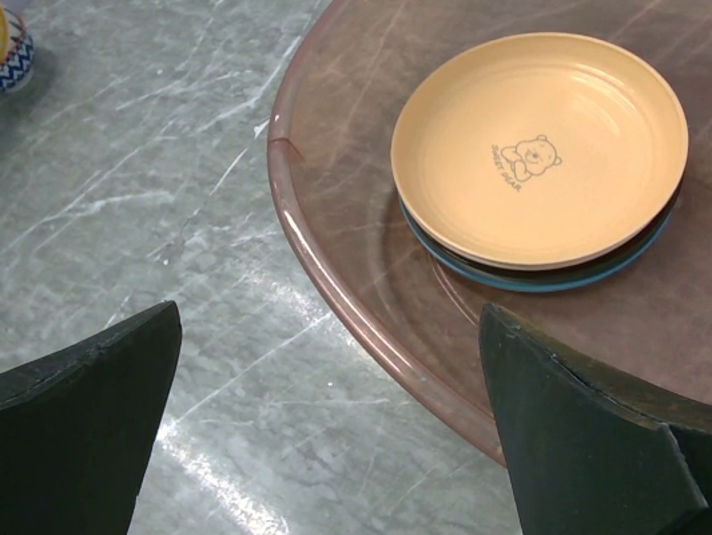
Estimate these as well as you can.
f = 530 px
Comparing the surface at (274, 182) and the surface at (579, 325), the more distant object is the surface at (579, 325).
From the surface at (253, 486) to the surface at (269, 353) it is 10 cm.
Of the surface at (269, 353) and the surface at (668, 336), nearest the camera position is the surface at (668, 336).
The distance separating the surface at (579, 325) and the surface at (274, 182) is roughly 24 cm.
